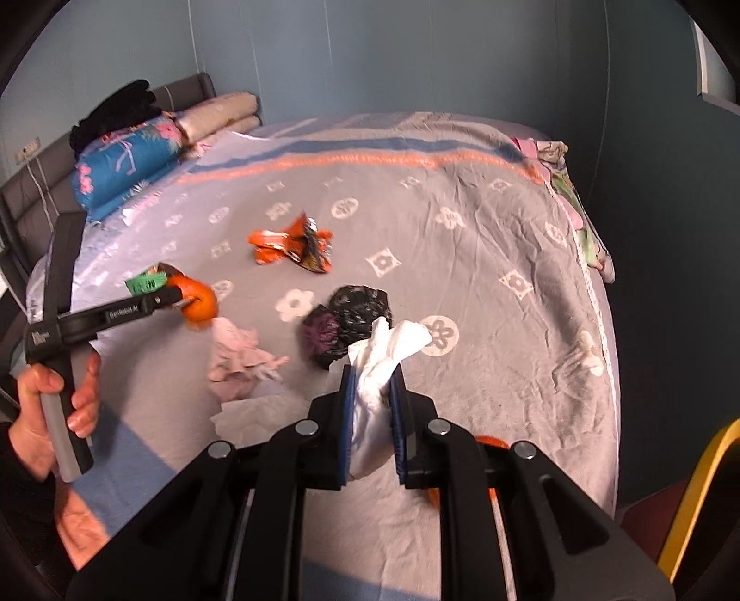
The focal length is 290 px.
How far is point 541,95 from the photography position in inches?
35.92

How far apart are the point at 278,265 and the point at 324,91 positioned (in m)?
1.561

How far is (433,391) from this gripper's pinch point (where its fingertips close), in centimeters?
11.7

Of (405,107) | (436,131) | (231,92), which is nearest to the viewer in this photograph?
(436,131)

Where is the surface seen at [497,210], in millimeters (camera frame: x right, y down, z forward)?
(181, -129, 365)

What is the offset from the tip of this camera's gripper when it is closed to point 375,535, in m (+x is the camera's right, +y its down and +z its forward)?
(0.002, 0.125, 0.016)

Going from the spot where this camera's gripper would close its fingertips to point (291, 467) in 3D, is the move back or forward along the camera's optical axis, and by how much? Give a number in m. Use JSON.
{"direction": "back", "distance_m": 0.068}

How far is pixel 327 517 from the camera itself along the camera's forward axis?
6.22 inches

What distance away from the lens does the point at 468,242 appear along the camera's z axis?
0.345 metres

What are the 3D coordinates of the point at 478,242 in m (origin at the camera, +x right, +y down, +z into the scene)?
(0.137, -0.073, 0.342)

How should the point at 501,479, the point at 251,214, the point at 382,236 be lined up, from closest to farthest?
the point at 501,479 → the point at 382,236 → the point at 251,214

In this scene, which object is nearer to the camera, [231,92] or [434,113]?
[434,113]

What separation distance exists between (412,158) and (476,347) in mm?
458

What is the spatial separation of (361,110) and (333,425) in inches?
68.00

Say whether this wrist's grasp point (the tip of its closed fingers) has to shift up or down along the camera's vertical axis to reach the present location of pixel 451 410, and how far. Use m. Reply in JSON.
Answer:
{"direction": "down", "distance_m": 0.053}

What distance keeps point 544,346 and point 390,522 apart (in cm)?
20.7

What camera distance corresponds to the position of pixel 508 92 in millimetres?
986

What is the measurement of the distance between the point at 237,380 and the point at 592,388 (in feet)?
1.048

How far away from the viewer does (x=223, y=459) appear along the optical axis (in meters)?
0.060

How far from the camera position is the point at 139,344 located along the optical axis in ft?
0.975

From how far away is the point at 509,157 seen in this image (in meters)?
0.495

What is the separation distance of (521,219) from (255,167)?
664mm

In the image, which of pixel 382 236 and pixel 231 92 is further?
pixel 231 92

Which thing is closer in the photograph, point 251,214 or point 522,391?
point 522,391

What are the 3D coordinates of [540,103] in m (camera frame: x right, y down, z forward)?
(0.820, -0.955, 0.943)

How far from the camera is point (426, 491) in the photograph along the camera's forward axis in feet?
0.550

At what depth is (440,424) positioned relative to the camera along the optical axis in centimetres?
8.0
